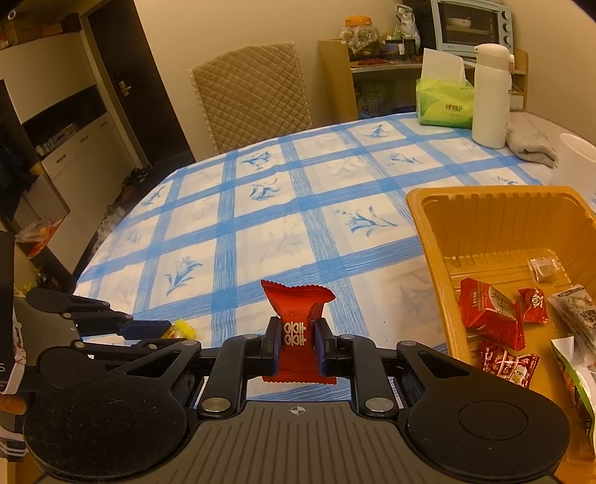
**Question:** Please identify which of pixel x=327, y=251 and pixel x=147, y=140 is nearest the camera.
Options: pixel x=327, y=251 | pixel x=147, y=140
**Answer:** pixel x=327, y=251

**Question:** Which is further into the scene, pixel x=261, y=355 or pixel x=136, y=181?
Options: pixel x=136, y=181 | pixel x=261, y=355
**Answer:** pixel x=136, y=181

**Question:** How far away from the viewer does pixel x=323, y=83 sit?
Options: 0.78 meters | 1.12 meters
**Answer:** 1.12 meters

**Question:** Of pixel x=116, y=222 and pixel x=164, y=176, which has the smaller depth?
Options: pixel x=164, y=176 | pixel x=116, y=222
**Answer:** pixel x=116, y=222

